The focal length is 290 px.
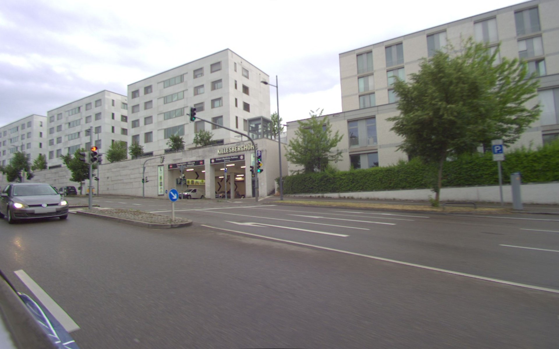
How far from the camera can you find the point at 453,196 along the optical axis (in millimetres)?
18512

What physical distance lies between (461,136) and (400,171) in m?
8.36

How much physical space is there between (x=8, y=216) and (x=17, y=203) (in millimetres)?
523

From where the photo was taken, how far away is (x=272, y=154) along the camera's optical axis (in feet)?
122

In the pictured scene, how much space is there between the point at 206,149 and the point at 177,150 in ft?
22.9

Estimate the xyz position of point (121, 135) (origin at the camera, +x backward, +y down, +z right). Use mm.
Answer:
(-65104, -8169, -34419)

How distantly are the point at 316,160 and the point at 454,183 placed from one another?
12303 millimetres

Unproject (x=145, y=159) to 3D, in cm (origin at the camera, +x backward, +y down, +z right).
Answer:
(-4712, -225, -2101)

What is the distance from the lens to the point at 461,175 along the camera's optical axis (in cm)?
1846

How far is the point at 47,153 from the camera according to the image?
244 feet

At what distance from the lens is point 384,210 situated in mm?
14898

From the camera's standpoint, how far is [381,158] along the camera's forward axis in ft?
94.8

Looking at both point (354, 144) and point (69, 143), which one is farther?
point (69, 143)

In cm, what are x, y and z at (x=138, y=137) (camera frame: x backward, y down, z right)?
(-5713, -685, -2688)

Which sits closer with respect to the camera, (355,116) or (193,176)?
(355,116)

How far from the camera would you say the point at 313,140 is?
2687cm

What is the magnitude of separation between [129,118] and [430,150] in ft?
189

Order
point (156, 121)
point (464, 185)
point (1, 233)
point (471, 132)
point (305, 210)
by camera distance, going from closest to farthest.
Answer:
point (1, 233)
point (471, 132)
point (305, 210)
point (464, 185)
point (156, 121)

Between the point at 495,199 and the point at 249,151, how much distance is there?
26.1 m

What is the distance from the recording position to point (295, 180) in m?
28.1

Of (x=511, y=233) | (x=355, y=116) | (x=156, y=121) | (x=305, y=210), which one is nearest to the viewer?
(x=511, y=233)

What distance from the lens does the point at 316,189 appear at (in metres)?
26.4

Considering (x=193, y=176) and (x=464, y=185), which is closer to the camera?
(x=464, y=185)
